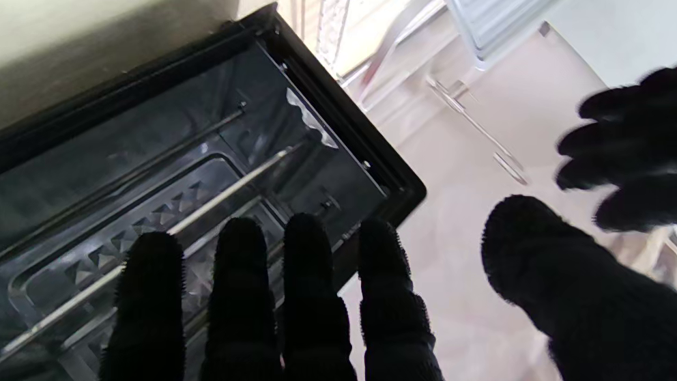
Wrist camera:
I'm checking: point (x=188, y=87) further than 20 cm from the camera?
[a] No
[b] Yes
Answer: [b]
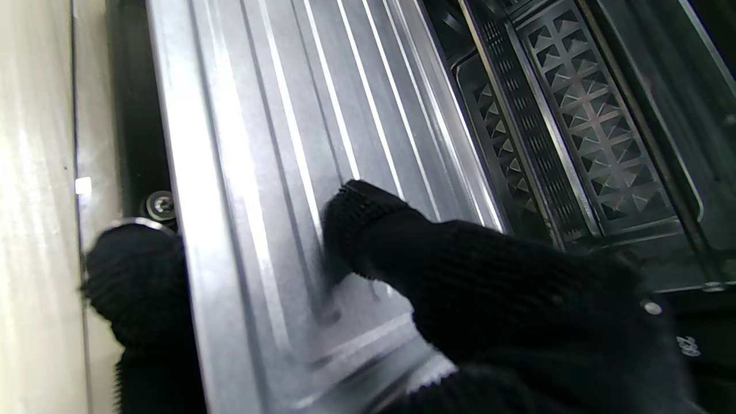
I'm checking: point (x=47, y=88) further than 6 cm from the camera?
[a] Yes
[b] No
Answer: [a]
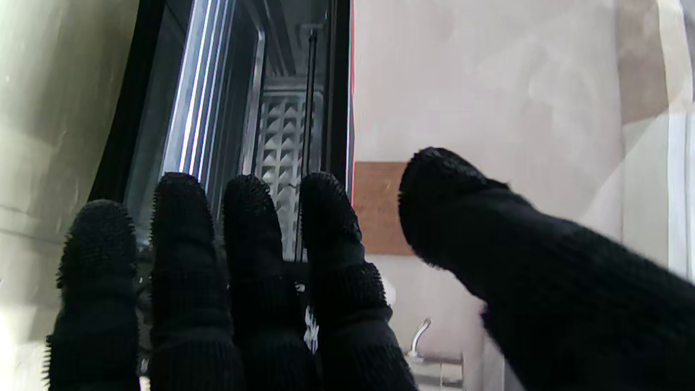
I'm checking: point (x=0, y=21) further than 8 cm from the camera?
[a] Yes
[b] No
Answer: [a]
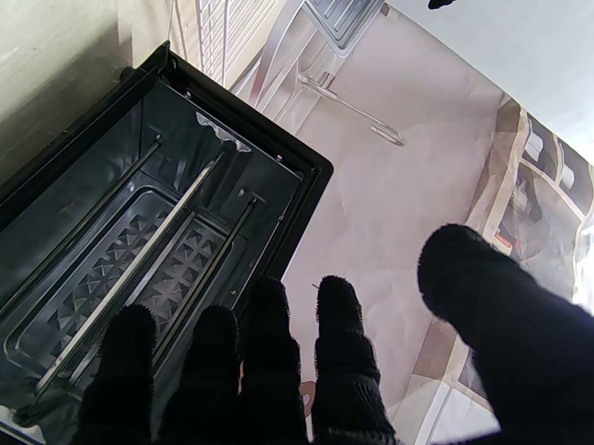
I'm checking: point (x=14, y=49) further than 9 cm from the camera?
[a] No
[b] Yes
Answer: [b]
